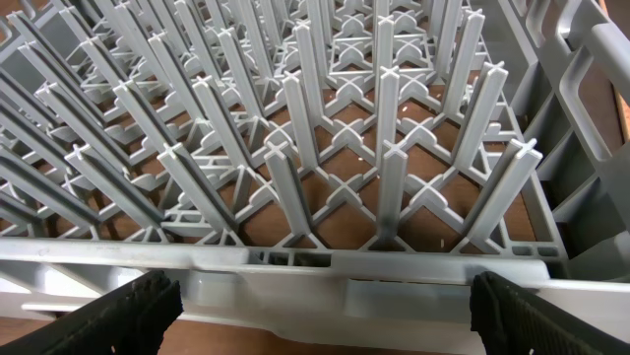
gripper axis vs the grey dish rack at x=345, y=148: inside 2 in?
yes

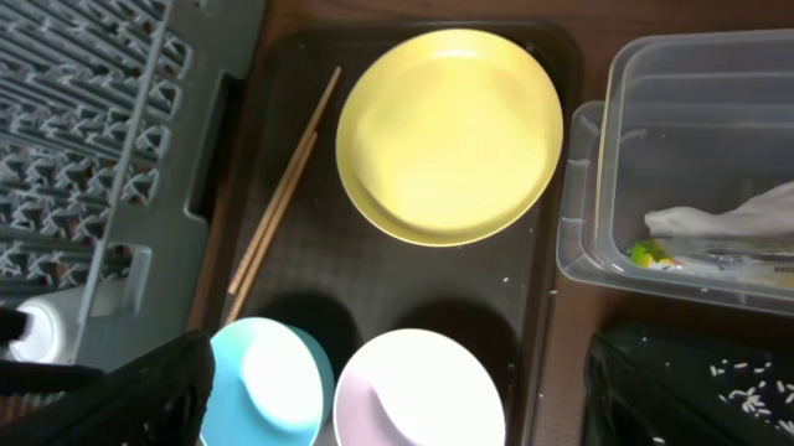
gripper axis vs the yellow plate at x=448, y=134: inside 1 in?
no

